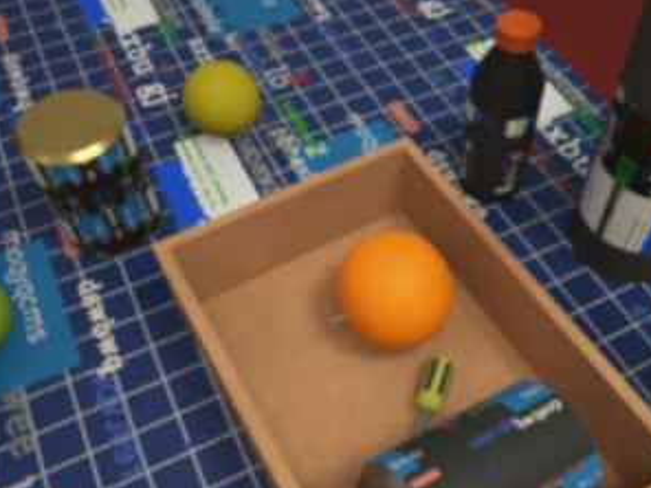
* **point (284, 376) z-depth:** 49.7 cm
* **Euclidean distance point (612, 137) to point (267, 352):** 27.8 cm
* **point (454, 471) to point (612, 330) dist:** 24.0 cm
